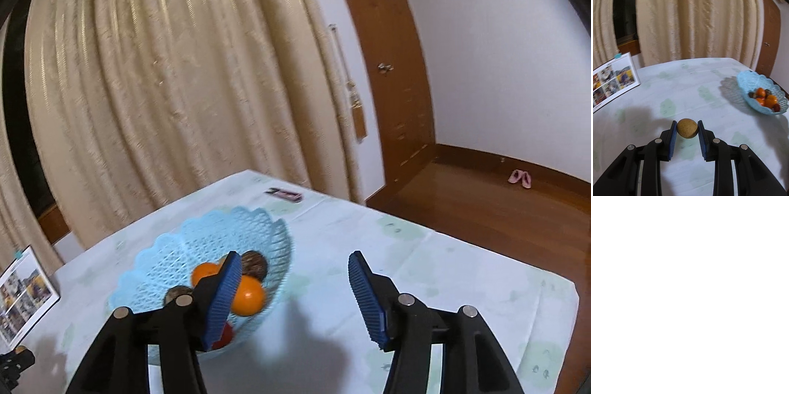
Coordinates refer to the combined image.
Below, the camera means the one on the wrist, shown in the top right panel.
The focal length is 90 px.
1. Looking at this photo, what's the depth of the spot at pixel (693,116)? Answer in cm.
Around 22.4 cm.
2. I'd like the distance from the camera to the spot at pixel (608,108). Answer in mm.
Around 230 mm.
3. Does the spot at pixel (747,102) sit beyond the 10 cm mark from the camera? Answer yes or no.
Yes.
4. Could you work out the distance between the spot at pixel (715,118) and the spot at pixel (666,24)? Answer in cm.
Around 57.2 cm.
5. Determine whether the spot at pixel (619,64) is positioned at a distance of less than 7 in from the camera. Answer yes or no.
No.
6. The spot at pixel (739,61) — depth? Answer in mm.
Around 873 mm.
